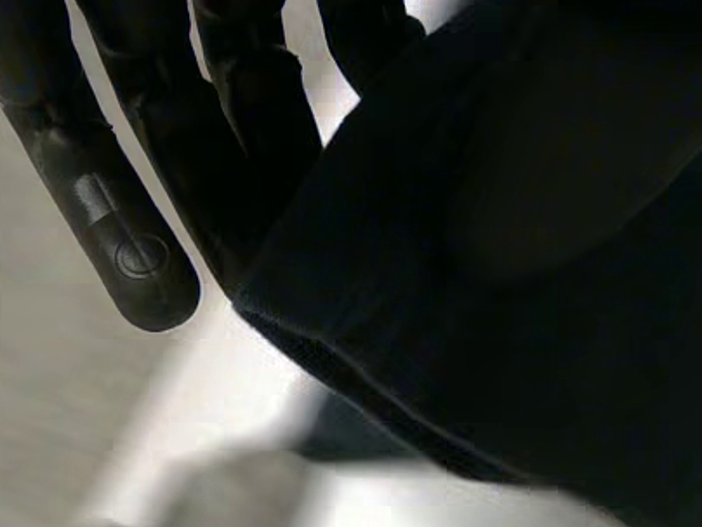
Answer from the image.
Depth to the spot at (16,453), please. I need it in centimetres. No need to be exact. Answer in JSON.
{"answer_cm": 63}
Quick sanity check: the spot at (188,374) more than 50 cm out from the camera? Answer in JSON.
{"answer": true}
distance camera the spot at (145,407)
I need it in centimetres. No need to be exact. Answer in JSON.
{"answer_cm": 69}
